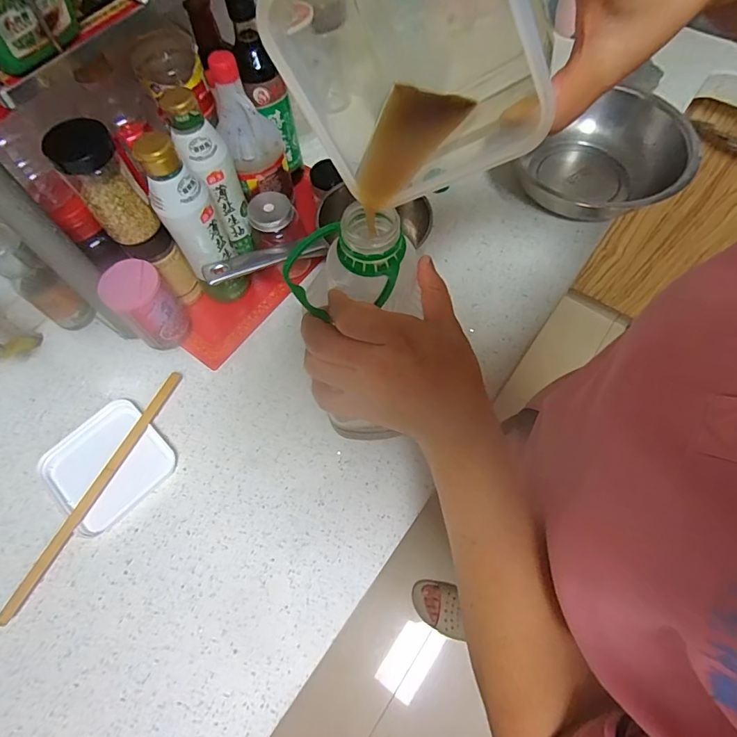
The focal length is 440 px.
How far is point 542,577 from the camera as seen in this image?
265mm

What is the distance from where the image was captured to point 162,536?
18.66 inches

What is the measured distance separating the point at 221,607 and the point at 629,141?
0.83 metres

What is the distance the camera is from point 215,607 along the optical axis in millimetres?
442

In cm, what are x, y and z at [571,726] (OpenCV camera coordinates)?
(11.3, 19.9, 24.2)

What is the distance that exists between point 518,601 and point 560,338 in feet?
4.76

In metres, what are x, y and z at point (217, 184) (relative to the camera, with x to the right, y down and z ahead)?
(-0.172, -0.209, 0.496)

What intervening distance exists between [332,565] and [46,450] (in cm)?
35.8

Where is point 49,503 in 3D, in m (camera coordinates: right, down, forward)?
(-0.358, 0.152, 0.490)

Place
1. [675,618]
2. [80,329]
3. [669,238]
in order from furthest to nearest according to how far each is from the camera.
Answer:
[669,238] → [80,329] → [675,618]

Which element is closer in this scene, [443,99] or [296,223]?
[443,99]

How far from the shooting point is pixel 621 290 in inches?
51.09

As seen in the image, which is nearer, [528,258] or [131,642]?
[131,642]

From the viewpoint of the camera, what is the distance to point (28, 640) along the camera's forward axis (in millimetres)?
435

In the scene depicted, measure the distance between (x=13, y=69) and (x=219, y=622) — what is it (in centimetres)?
51.5

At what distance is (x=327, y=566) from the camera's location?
0.46 metres

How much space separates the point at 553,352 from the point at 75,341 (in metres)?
1.44

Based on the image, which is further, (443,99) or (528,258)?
(528,258)

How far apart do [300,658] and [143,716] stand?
15.1 centimetres

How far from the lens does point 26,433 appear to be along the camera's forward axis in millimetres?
529

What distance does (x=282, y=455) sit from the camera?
508 mm

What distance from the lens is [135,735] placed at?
0.40 m

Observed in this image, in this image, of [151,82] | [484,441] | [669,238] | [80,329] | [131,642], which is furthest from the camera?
[669,238]
